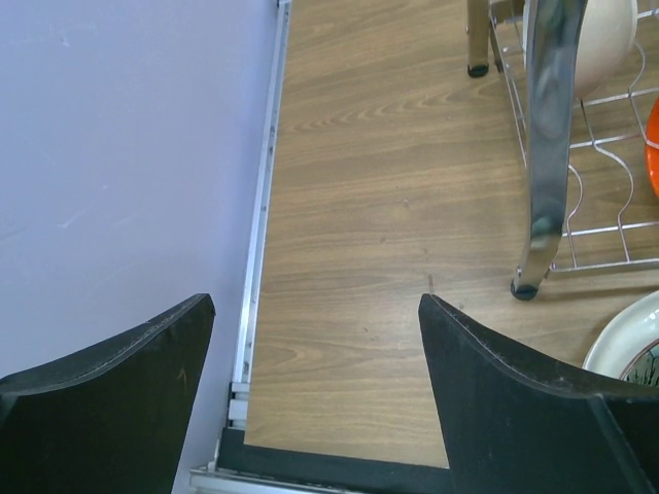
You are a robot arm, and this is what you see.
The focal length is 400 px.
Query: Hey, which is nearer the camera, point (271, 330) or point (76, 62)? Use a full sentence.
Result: Measured from the camera, the closer of point (271, 330) and point (76, 62) is point (76, 62).
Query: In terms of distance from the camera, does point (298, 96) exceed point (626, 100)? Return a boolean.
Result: True
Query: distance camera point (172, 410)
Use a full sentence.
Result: Point (172, 410) lies at roughly 4.4 inches from the camera.
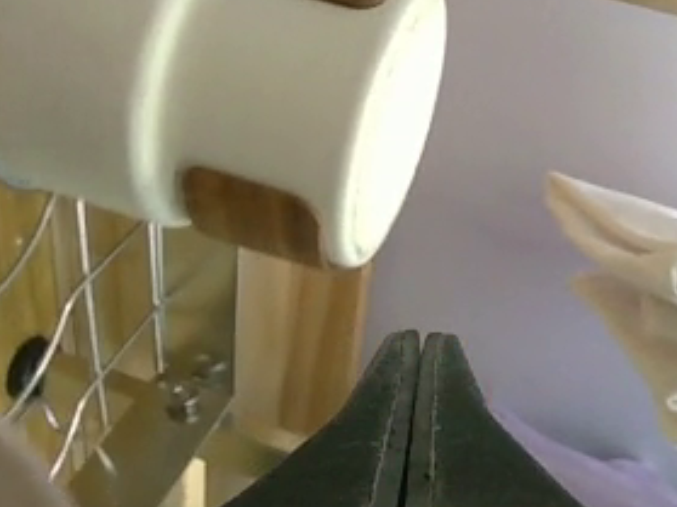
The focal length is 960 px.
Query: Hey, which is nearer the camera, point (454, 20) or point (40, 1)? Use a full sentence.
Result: Measured from the camera, the closer of point (454, 20) and point (40, 1) is point (40, 1).
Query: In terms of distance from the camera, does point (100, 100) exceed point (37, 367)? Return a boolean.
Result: False
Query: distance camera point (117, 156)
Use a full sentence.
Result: Point (117, 156) lies at roughly 7.7 inches from the camera.
